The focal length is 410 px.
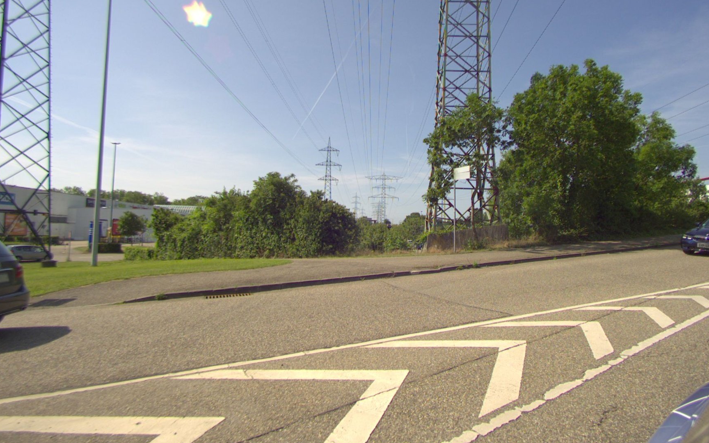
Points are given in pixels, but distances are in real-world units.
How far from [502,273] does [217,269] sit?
8414 mm

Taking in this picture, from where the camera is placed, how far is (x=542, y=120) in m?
17.9

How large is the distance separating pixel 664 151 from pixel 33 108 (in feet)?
144

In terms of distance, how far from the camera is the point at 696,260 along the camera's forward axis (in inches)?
490

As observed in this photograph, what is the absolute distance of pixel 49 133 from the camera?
30026 millimetres

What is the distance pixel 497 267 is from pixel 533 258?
7.94 feet

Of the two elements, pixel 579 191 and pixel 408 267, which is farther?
pixel 579 191

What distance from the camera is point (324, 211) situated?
20520mm

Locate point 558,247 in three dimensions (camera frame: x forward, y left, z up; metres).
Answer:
(16.06, -8.05, -0.97)

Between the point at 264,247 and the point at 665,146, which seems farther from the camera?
the point at 665,146

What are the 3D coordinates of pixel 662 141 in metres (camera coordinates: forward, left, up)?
(25.49, -19.50, 4.89)

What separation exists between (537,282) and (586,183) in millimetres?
13471

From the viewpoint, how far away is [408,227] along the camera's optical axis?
75124mm

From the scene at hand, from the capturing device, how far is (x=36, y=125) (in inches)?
1181

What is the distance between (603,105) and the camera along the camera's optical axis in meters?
16.9

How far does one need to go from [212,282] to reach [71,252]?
48302 mm

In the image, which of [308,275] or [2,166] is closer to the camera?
[308,275]

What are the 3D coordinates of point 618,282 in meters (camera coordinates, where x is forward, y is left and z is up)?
(8.85, -5.74, -1.28)

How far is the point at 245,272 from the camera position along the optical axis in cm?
1145

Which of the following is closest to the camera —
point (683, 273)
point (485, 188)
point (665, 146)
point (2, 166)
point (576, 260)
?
point (683, 273)

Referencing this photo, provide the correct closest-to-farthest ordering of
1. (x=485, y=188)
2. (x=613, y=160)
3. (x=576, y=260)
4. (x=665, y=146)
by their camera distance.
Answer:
(x=576, y=260) < (x=613, y=160) < (x=485, y=188) < (x=665, y=146)

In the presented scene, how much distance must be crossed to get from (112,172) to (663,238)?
64632 millimetres

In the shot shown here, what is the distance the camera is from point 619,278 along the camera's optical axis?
31.1 ft
